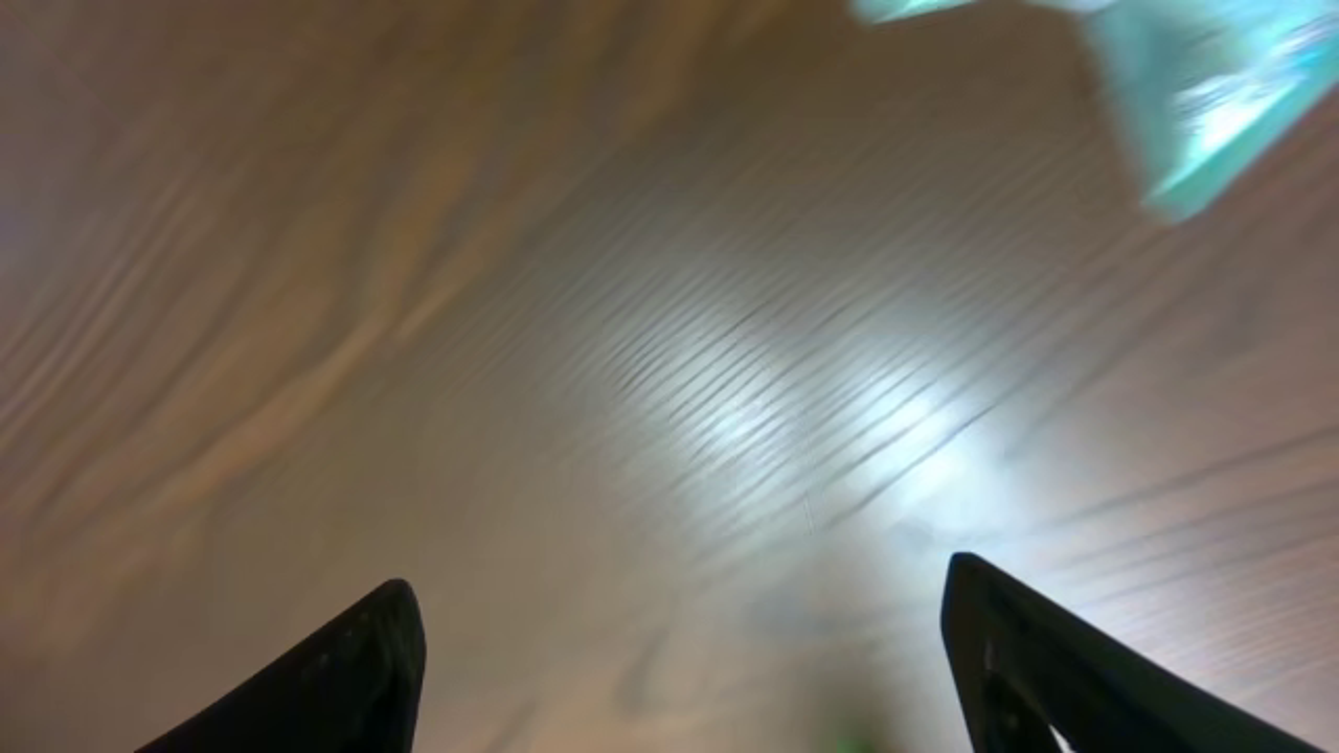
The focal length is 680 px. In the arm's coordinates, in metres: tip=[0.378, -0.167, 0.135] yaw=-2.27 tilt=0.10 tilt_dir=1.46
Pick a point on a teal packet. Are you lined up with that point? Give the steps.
Teal packet: at (1220, 65)
Spot straight below the gripper: (703, 274)
Offset right in the image: about 0.138 m
Offset up in the image: about 0.065 m
Image right, in the arm's axes = (cos(yaw), sin(yaw)) = (cos(-2.27), sin(-2.27)) = (-0.644, -0.765)
Image up, in the arm's axes = (-sin(yaw), cos(yaw)) = (0.765, -0.644)
Move = offset right * image right + offset up * image up = 0.138 * (-0.644, -0.765) + 0.065 * (0.765, -0.644) = (-0.039, -0.147) m
Goal = tip + move = (0.378, -0.167) + (-0.039, -0.147) = (0.339, -0.314) m
Distance to move = sqrt((-0.039)^2 + (-0.147)^2) = 0.152 m
Lined up (within 0.02 m)? 0.152 >= 0.02, so no
